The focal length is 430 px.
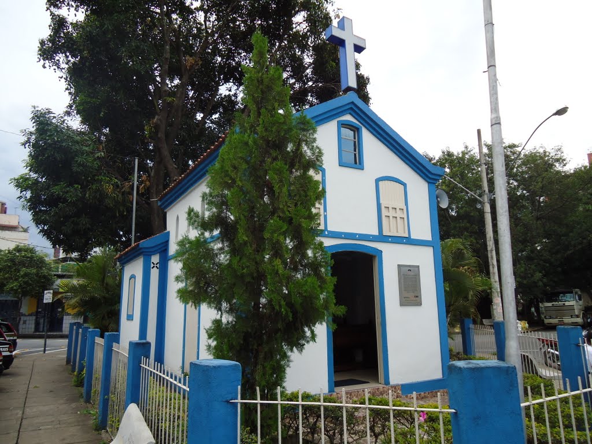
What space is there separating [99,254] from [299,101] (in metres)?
12.3

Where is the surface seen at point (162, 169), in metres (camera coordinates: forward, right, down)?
(19.88, -6.12, -2.39)

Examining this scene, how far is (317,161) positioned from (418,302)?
545 centimetres

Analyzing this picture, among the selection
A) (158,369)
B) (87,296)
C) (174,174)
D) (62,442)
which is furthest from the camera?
(174,174)

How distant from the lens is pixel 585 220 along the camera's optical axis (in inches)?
1075

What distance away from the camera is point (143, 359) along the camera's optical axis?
6.10 metres

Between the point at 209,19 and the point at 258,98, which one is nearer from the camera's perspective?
the point at 258,98

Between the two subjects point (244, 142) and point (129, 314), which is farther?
point (129, 314)

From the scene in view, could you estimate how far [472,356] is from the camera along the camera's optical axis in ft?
38.7

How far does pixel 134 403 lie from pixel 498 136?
7.56m

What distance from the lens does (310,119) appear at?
609 centimetres

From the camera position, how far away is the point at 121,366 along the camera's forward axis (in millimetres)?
6871

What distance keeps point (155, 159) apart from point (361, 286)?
453 inches

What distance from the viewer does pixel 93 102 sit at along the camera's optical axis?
60.5 feet

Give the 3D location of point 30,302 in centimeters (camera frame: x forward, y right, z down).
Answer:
(3344, -2038, 616)

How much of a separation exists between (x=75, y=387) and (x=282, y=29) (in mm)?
17264

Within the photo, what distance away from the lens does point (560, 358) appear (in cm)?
709

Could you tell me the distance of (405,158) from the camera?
1069 centimetres

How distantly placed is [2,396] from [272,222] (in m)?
9.57

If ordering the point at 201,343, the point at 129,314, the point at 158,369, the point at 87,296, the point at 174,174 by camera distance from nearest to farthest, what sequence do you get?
the point at 158,369 < the point at 201,343 < the point at 129,314 < the point at 87,296 < the point at 174,174

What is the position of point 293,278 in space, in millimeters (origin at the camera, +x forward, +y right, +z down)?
(5422, -32, 710)

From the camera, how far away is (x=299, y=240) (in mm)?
5523

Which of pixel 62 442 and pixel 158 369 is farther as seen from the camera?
pixel 62 442
